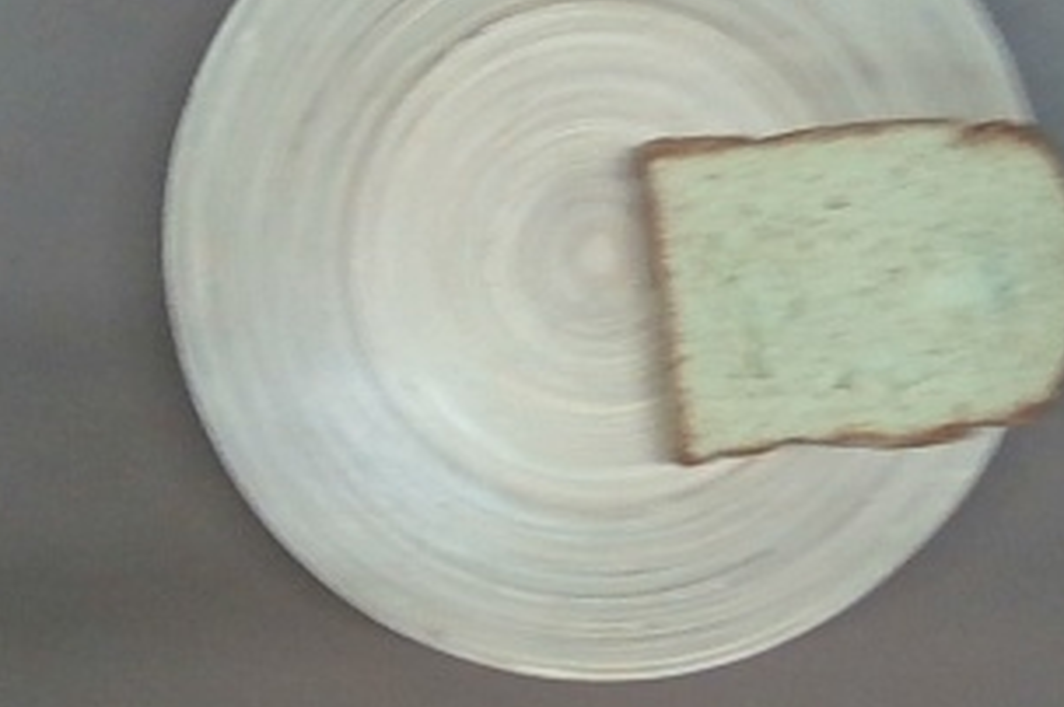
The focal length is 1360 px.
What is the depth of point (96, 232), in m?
0.503
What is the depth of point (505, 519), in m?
0.509
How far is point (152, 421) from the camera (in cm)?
51.9
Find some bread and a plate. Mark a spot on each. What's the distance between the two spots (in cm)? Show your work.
Bread: pixel (876, 285), depth: about 46.3 cm
Plate: pixel (411, 295), depth: about 49.9 cm
Gap in the image plane: about 16.2 cm
Depth gap = 49.9 - 46.3 = 3.6 cm
Distance = sqrt(gap in the image plane^2 + depth gap^2) = sqrt(16.2^2 + 3.6^2) = 16.6 cm
